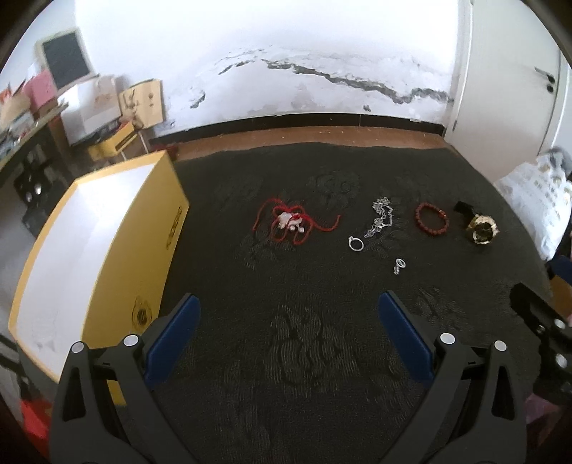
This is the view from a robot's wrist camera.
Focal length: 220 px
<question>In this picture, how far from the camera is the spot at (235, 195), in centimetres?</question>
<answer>Close to 35.0 centimetres.</answer>
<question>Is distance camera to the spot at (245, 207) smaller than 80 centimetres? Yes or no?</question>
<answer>Yes.</answer>
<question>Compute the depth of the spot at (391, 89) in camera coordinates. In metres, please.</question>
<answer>Around 1.243 metres.</answer>
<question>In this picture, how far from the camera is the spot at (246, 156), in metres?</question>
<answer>Maybe 0.428 metres.</answer>
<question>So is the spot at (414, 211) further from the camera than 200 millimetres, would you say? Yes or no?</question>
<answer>Yes.</answer>
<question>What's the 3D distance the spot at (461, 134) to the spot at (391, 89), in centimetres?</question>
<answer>Somewhere around 67.5 centimetres.</answer>
